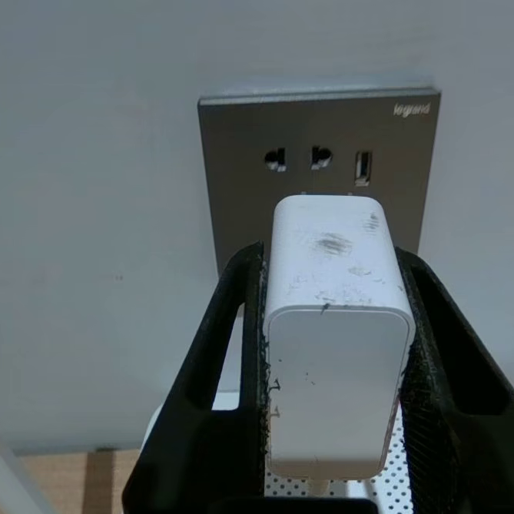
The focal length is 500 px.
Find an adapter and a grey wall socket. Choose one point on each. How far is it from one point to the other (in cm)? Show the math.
Adapter: at (337, 339), depth ≈ 9.7 cm
Grey wall socket: at (323, 137), depth ≈ 17.8 cm
Gap across the image ≈ 6.3 cm
Depth gap = 17.8 - 9.7 = 8.1 cm
Distance = sqrt(gap across the image^2 + depth gap^2) = sqrt(6.3^2 + 8.1^2) = 10.3 cm
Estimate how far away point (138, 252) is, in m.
0.210
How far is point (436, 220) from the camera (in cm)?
20.4
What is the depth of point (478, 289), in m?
0.223
